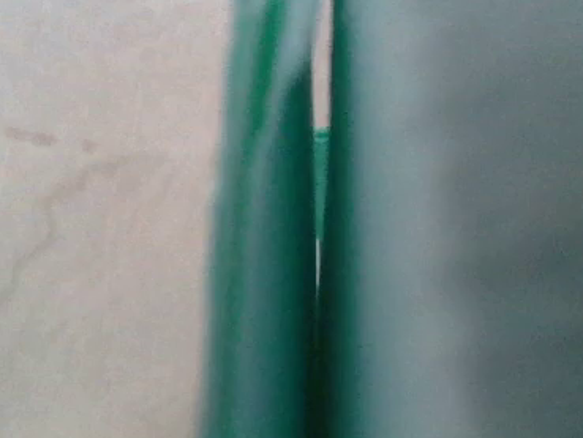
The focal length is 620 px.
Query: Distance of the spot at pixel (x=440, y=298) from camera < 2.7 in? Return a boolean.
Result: False
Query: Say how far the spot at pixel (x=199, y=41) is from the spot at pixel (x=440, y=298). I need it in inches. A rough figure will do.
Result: 3 in.
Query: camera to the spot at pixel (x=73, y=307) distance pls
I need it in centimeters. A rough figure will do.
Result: 12 cm.
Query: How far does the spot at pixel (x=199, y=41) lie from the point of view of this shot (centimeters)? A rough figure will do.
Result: 15 cm.
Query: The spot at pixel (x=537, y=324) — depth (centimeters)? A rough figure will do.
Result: 10 cm.
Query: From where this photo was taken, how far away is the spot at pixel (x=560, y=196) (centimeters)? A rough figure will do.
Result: 12 cm.
